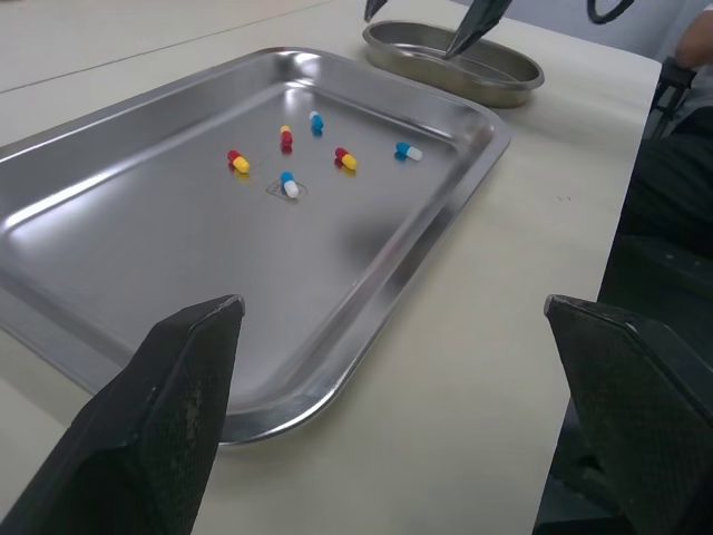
- How far is the spot at pixel <294, 110> from where the picture was taken?
A. 19.5 cm
B. 33.3 cm
- B
- Where along the depth axis is the spot at pixel <465, 494>, counting from the camera?
A. 15.5 cm
B. 10.2 cm
- A
- Which sits in front relative to the camera, the spot at pixel <140, 183> or the spot at pixel <491, 394>?
A. the spot at pixel <140, 183>
B. the spot at pixel <491, 394>
- B
- Work out which of the spot at pixel <313, 104> and the spot at pixel <183, 96> is closer to the camera.
A. the spot at pixel <313, 104>
B. the spot at pixel <183, 96>
- B
- How far does the spot at pixel <5, 183> lie from the point of view of this shot?
A. 9.1 cm
B. 6.0 cm
C. 13.8 cm
D. 20.9 cm
- D
- Judging from the image, how far is the spot at pixel <140, 183> from the spot at pixel <5, 183>?
A. 4.1 cm
B. 9.2 cm
C. 6.2 cm
- C
